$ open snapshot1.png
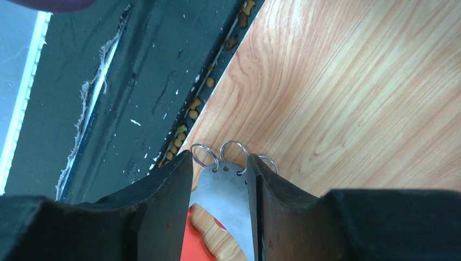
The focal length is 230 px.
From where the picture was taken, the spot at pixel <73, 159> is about 194 mm away.
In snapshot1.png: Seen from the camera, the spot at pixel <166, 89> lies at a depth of 164 mm.
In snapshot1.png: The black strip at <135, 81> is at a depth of 168 mm.
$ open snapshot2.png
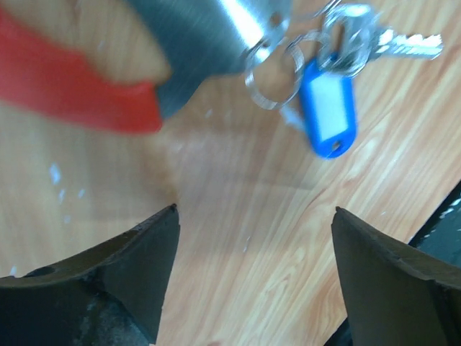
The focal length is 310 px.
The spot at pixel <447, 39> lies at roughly 118 mm from the camera.
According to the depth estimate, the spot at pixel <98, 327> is 75 mm from the camera.
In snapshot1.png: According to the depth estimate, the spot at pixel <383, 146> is 144 mm from the camera.
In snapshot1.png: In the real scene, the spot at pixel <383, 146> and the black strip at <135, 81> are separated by 171 mm, point to point.
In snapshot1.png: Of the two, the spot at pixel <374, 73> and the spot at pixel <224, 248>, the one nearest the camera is the spot at pixel <374, 73>.
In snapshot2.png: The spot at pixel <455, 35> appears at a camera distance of 117 mm.
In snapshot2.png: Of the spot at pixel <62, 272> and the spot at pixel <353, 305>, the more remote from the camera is the spot at pixel <353, 305>.
